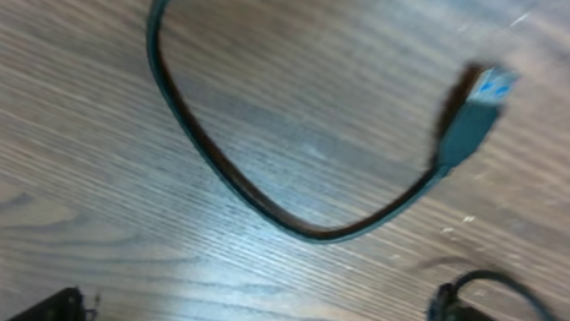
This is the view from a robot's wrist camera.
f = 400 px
Question: Depth of the point at (166, 286) from the viewer? Answer in a sentence.
Answer: It's about 21.9 cm away.

Question: Depth of the point at (553, 123) from the viewer? Answer in a sentence.
Answer: It's about 16.5 cm away.

Question: Depth of the point at (175, 168) from the viewer? Answer in a sentence.
Answer: It's about 18.4 cm away.

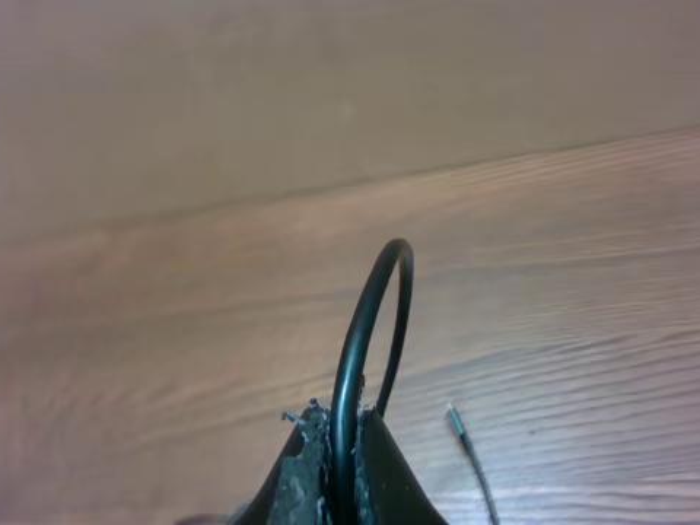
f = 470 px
Question: Depth of the point at (385, 309) from the viewer? Answer in a sentence.
Answer: It's about 49.8 cm away.

Question: Depth of the point at (336, 247) from the viewer? Answer in a sentence.
Answer: It's about 56.3 cm away.

Question: Depth of the point at (293, 248) from the viewer? Answer in a sentence.
Answer: It's about 57.6 cm away.

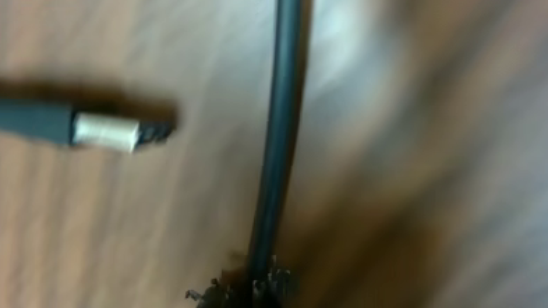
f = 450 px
Question: Depth of the point at (480, 144) from the viewer? Answer in a sentence.
Answer: It's about 7.4 cm away.

Question: Depth of the point at (187, 52) from the viewer? Answer in a sentence.
Answer: It's about 8.1 cm away.

Question: Depth of the point at (3, 119) from the viewer? Answer in a sentence.
Answer: It's about 9.3 cm away.

